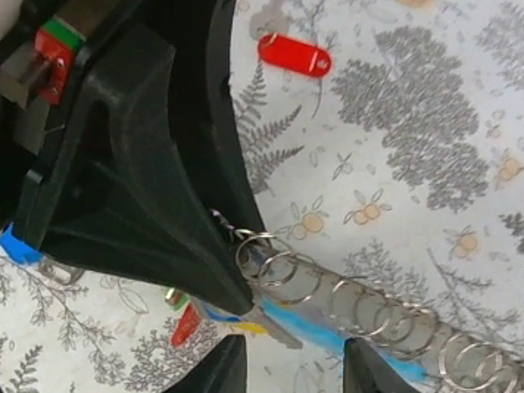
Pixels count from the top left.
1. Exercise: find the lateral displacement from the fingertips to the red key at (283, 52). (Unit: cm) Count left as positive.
+0.9
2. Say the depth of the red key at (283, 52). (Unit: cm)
36.3
